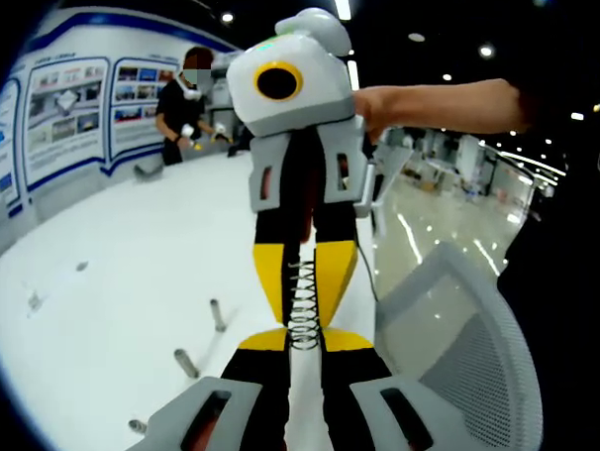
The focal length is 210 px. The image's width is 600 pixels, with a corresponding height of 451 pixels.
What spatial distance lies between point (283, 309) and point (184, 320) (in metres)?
0.23

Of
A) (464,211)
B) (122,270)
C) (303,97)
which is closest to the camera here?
(303,97)

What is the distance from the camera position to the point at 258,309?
0.30m

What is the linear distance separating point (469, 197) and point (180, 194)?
600.8 centimetres

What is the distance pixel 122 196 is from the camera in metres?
0.63

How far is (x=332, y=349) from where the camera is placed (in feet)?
0.26

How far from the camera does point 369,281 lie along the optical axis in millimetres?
385

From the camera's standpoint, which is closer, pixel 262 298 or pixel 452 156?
pixel 262 298

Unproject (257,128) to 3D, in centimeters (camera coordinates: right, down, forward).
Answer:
(-2.9, -6.7, 13.2)

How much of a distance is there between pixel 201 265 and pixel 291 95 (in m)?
0.36

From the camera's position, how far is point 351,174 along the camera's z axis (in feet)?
0.38

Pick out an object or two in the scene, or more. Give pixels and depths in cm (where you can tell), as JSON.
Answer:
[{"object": "mesh chair", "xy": [464, 345]}, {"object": "spring", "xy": [305, 306], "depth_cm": 11.4}]

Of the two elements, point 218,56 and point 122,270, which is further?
point 218,56

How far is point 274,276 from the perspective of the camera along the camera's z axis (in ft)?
0.37

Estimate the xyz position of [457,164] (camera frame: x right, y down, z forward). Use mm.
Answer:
(4207, -1662, 4273)

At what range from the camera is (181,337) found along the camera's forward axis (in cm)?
22.6

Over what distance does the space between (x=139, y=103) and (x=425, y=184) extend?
563.9 centimetres

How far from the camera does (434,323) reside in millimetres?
229
